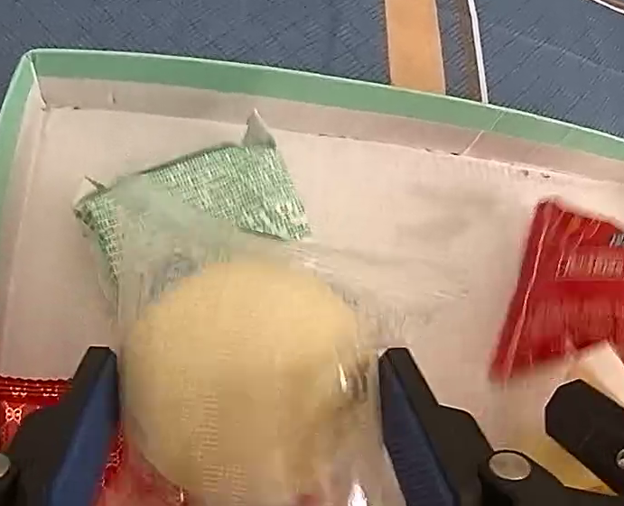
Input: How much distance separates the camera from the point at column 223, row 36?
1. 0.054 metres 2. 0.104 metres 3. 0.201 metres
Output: 3
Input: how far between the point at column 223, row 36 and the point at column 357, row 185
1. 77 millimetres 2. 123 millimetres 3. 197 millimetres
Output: 1
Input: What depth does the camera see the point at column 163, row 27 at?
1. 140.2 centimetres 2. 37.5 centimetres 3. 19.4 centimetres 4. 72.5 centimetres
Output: 3
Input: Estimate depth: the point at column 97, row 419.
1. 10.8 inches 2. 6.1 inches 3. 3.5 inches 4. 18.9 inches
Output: 3
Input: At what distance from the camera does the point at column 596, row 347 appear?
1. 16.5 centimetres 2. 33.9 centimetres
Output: 1
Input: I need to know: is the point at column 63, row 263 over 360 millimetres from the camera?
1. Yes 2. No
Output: 2
